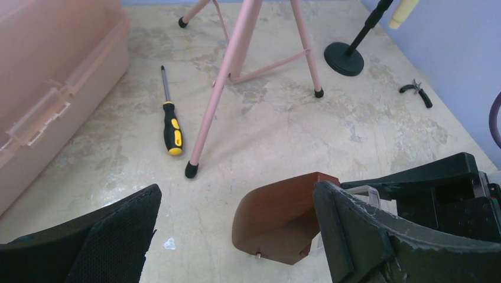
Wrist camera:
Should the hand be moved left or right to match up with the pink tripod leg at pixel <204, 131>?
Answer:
Left.
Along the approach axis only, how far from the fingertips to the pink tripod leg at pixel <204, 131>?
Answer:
187 mm.
